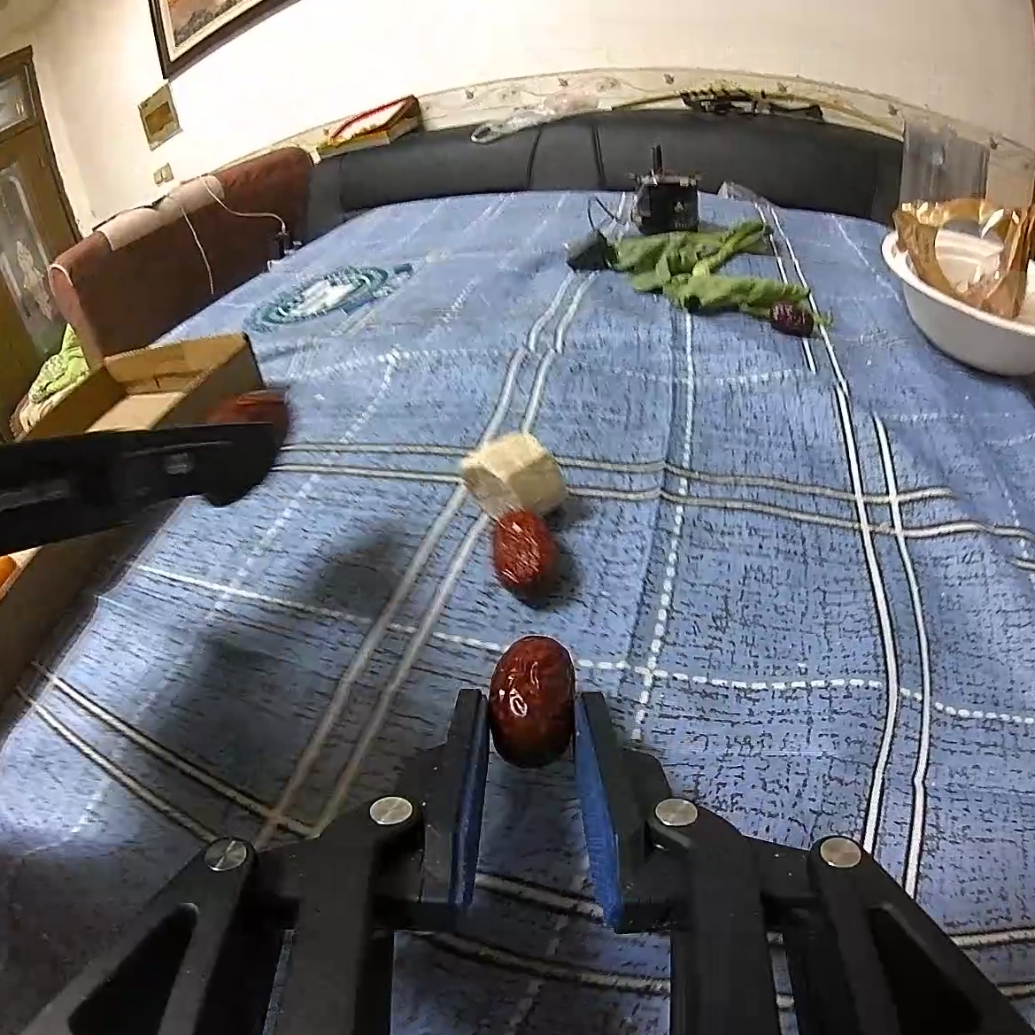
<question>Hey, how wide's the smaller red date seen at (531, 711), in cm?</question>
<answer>1.9 cm</answer>
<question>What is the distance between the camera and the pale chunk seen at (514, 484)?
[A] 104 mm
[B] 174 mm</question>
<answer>B</answer>
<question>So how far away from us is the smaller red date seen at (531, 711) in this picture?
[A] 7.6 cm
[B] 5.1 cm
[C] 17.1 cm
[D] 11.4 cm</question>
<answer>D</answer>
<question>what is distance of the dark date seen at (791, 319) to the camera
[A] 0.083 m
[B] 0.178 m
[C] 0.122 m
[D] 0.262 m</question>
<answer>D</answer>
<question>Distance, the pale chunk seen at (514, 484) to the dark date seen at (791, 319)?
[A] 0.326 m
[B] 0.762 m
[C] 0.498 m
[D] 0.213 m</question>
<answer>D</answer>
